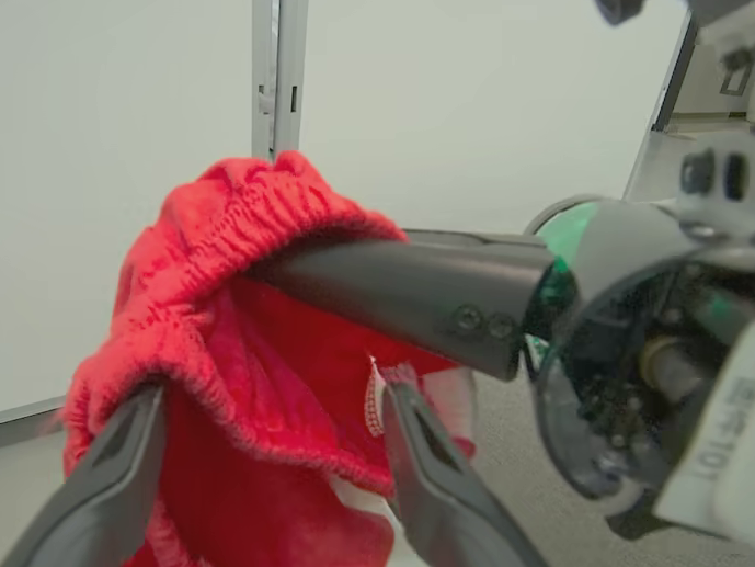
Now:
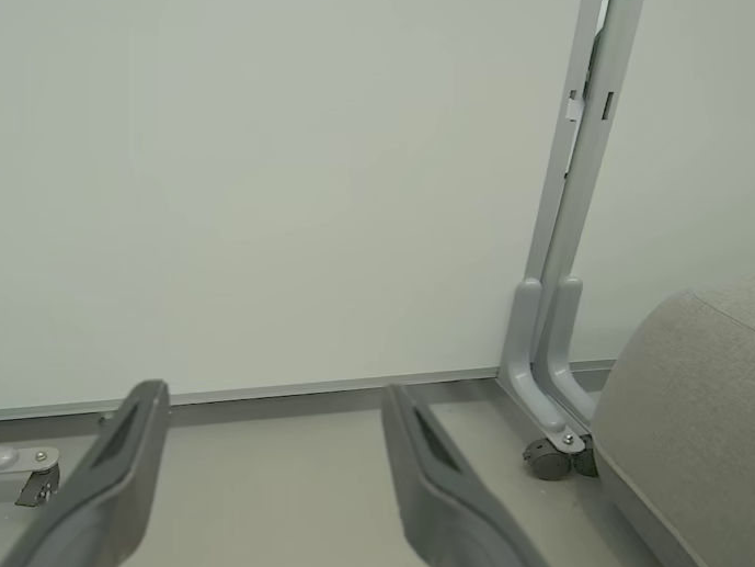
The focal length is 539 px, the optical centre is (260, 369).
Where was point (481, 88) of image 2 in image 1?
[173, 83]
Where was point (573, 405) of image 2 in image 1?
hidden
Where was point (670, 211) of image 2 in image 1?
[362, 192]
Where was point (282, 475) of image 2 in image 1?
[40, 501]
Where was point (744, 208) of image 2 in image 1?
[419, 186]
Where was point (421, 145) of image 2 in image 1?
[124, 142]
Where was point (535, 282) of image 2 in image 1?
hidden
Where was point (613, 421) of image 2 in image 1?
hidden
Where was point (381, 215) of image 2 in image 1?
[97, 215]
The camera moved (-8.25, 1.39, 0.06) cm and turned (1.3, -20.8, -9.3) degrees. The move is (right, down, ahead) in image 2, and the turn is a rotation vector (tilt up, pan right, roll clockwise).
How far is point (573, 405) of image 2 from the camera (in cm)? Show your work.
Match in image 1: hidden, so can't triangulate
Depth ≈ 82.5 cm
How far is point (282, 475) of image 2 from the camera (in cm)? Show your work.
Match in image 1: (40, 501)
Lens distortion: small
With the camera's turn undone = (40, 501) rotated by (-1.3, 20.8, 9.3) degrees = (228, 484)
Disparity in x = 228 − 282 = -54 px
Pixels from centre = 228 − 260 = -32 px
Depth = (focal length × move right − pixels from centre × move ahead) ÷ disparity = (539 × (-8.25) − (-32) × 0.06) ÷ (-54) = (-4446.75 − (-1.92)) ÷ (-54) = -4444.83 ÷ (-54) = 82.3 cm
